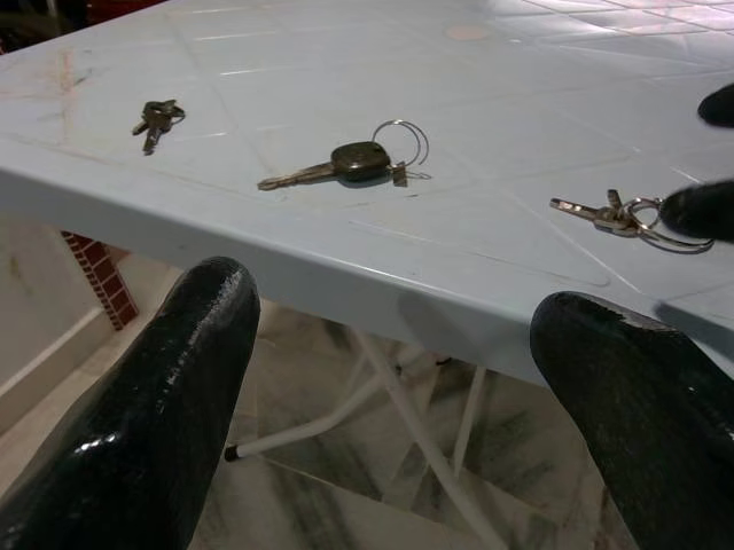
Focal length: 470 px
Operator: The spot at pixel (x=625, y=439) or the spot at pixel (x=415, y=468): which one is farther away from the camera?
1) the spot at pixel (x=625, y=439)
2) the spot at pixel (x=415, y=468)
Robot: 2) the spot at pixel (x=415, y=468)
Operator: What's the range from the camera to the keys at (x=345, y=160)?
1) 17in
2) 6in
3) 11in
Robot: 3) 11in
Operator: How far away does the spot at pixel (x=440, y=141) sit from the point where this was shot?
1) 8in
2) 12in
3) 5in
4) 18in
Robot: 2) 12in
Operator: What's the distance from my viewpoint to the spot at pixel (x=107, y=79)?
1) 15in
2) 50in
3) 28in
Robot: 1) 15in
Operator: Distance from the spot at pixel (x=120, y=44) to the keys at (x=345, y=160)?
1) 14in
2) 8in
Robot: 1) 14in
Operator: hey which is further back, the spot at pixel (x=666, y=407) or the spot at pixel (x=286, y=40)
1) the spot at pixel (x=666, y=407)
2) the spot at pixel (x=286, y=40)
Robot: 2) the spot at pixel (x=286, y=40)
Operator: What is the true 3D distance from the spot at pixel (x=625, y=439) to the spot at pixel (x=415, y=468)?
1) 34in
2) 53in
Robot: 1) 34in
